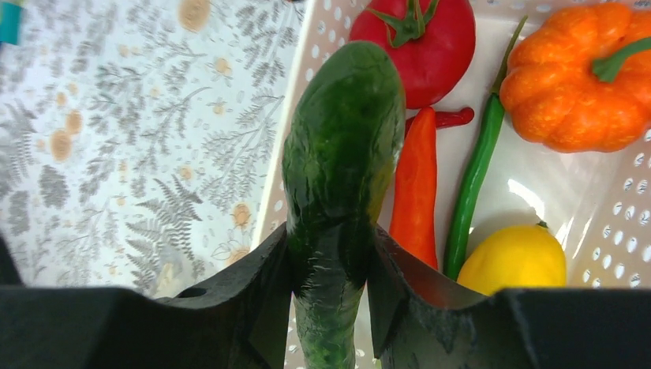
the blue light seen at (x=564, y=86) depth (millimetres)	No blue light in this image
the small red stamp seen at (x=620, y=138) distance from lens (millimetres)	Not in view
